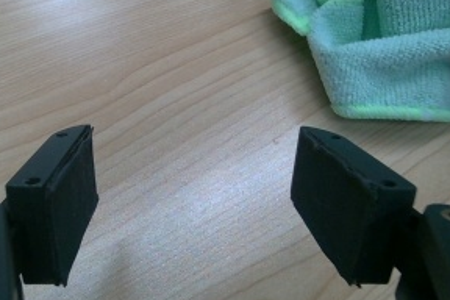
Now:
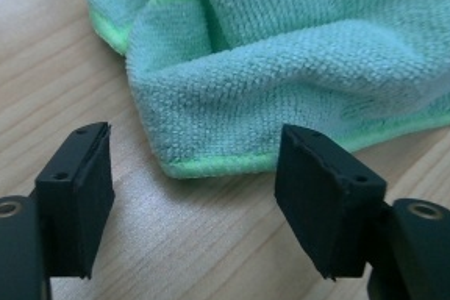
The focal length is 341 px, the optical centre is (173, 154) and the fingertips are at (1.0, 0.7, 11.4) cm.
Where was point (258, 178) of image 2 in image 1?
[407, 127]
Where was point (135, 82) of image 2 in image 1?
[325, 50]
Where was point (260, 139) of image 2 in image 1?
[414, 97]
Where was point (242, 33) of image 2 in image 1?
[401, 29]
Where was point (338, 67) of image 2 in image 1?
out of view
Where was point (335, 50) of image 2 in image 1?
out of view
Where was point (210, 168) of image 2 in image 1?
[376, 112]
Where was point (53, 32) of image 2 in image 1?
[236, 24]
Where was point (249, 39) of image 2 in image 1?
[407, 33]
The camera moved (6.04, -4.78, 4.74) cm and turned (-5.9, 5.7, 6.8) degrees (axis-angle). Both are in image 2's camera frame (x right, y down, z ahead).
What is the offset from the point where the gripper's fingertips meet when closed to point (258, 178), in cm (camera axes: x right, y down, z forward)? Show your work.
In image 1: (407, 127)
Lens distortion: small
Without the rotation = (407, 127) rotated by (5.9, -5.7, -6.8) degrees = (357, 69)
Shift in y = 69 - 178 = -109 px
Pixels from centre = 69 - 154 = -85 px
Depth = (focal length * move down - pixels from centre * move ahead) / shift = (341 * (-4.78) - (-85) * 4.74) / (-109) = (-1629.98 - (-402.9)) / (-109) = -1227.08 / (-109) = 11.3 cm
Right of the camera = (x - centre x) * depth / focal length = (258 - 173) * 11.3 / 341 = 2.8 cm
Down from the camera = (y - centre y) * depth / focal length = (178 - 154) * 11.3 / 341 = 0.8 cm
Offset = (right, down, depth) - fingertips = (2.8, 0.8, 11.3) - (1.0, 0.7, 11.4) = (1.8, 0.1, -0.1) cm
Would closing now pinch that exact spot? yes
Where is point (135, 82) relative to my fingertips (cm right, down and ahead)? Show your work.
In image 1: (325, 50)
Lens distortion: small
Without the rotation = (325, 50) rotated by (5.9, -5.7, -6.8) degrees = (276, -1)
Shift in x = 276 - 135 = 141 px
Pixels from centre = 276 - 173 = 103 px
Depth = (focal length * move right - pixels from centre * move ahead) / shift = (341 * 6.04 - 103 * 4.74) / 141 = (2059.64 - 488.22) / 141 = 1571.42 / 141 = 11.1 cm
Right of the camera = (x - centre x) * depth / focal length = (135 - 173) * 11.1 / 341 = -1.2 cm
Down from the camera = (y - centre y) * depth / focal length = (82 - 154) * 11.1 / 341 = -2.3 cm
Offset = (right, down, depth) - fingertips = (-1.2, -2.3, 11.1) - (1.0, 0.7, 11.4) = (-2.2, -3.0, -0.3) cm
Would closing now pinch that exact spot? no
